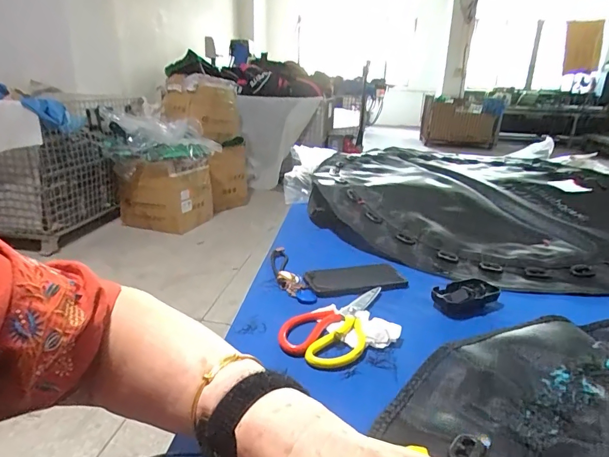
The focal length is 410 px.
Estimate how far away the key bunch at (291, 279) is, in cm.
70.9
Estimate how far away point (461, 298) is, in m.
0.62
